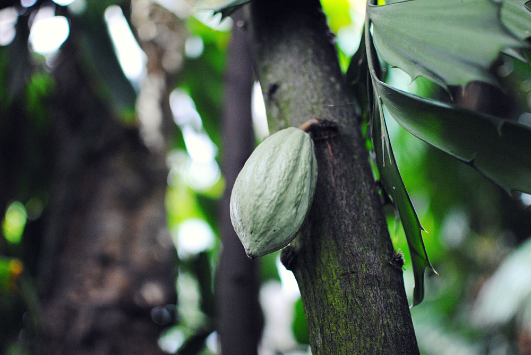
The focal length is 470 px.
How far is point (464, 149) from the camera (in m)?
0.46
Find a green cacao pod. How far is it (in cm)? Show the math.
Location: (274, 191)
Edges: (250, 257), (297, 129)
Apparent span = sqrt((297 - 250)^2 + (257 - 129)^2) = 136 px
Physical span: about 14.5 cm
Distance = focal length * physical span / apparent span = 470 * 14.5 / 136 = 50.1 cm
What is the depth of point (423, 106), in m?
0.47
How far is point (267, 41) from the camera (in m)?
0.64
